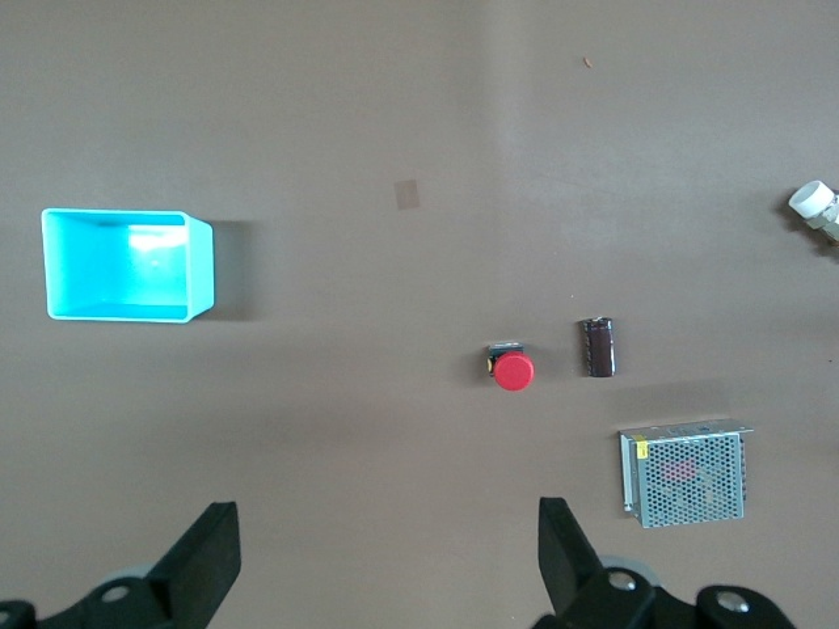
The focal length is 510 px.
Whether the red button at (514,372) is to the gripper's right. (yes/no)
yes
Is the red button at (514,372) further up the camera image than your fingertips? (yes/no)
Yes.
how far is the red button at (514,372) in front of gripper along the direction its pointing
That'd be 13.0in.
